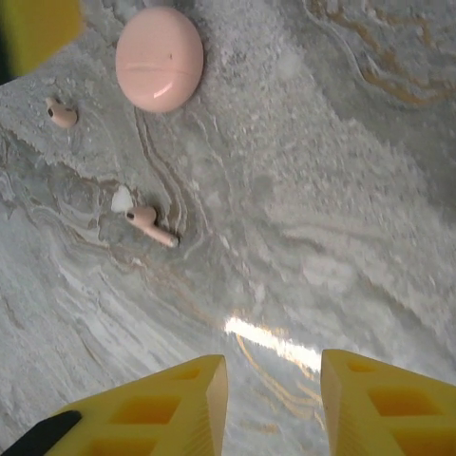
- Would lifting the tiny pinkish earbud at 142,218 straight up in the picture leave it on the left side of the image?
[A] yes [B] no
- [A] yes
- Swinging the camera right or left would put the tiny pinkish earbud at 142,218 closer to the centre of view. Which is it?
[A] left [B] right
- [A] left
